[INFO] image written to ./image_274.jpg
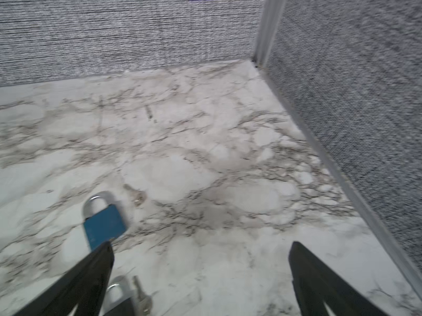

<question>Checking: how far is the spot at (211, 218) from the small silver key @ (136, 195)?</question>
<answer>Looks like 118 millimeters.</answer>
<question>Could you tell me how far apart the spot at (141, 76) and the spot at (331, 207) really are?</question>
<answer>Close to 467 millimeters.</answer>
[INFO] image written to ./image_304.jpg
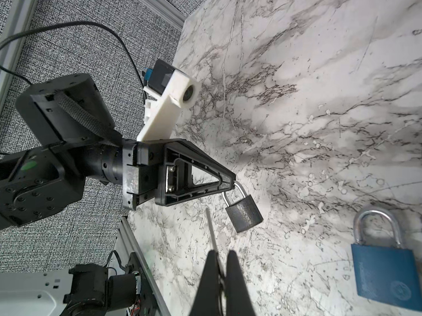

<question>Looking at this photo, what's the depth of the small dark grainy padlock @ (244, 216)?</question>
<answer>It's about 189 millimeters away.</answer>
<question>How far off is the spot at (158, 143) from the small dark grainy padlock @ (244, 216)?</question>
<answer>Somewhere around 111 millimeters.</answer>
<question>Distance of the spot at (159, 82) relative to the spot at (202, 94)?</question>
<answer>They're about 257 millimeters apart.</answer>
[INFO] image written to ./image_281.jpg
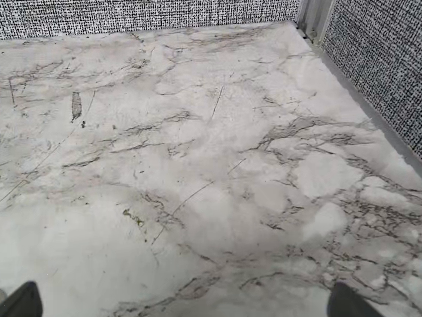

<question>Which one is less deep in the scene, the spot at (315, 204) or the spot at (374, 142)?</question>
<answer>The spot at (315, 204) sits closer.</answer>
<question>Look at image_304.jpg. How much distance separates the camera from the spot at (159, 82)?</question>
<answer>Somewhere near 202 millimeters.</answer>
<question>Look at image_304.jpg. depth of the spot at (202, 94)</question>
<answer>Maybe 448 millimeters.</answer>
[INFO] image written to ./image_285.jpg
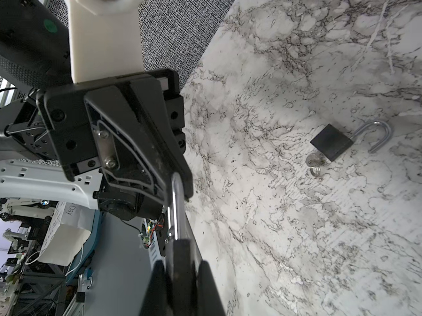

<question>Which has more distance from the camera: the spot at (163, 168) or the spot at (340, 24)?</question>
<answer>The spot at (340, 24) lies farther out.</answer>
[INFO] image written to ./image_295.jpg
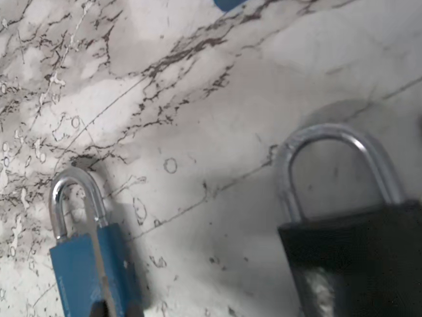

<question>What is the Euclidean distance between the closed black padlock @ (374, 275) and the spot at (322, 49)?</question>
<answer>Somewhere around 56 millimeters.</answer>
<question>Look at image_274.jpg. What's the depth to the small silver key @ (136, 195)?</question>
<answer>Roughly 268 millimeters.</answer>
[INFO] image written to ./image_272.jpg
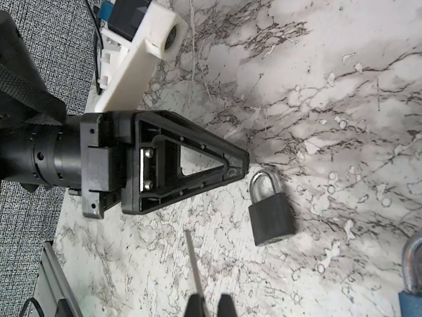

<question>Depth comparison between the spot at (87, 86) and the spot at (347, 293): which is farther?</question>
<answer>The spot at (87, 86) is deeper.</answer>
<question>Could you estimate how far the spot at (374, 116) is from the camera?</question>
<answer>It's 174 millimeters away.</answer>
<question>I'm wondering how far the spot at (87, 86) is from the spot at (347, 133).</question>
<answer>Estimated: 672 millimeters.</answer>
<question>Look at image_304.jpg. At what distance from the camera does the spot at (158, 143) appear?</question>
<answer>Close to 195 millimeters.</answer>
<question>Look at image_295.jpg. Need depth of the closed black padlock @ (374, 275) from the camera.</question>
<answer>Roughly 90 millimeters.</answer>
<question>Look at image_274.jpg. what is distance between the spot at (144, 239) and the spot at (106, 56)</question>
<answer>~431 millimeters</answer>
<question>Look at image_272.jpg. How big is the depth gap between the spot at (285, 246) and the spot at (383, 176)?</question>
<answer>Around 43 millimeters, I think.</answer>
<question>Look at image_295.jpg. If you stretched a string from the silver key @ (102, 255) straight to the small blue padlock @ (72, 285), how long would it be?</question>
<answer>~21 millimeters</answer>
